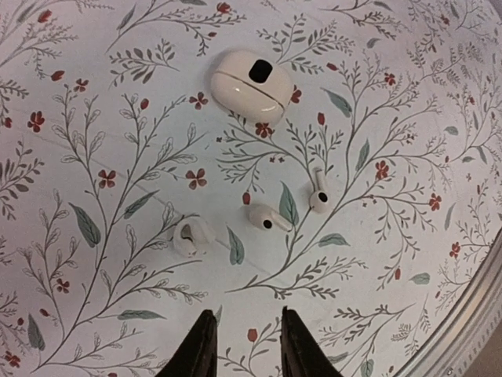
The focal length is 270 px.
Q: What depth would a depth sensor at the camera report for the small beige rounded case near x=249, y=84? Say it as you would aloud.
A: One hundred sixty-one millimetres.
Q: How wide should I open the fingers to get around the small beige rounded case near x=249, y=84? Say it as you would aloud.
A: Fifty-one millimetres.
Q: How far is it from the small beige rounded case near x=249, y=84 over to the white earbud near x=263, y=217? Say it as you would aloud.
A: Eighty-four millimetres.
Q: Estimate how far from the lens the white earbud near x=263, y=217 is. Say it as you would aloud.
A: One hundred sixty-four millimetres.
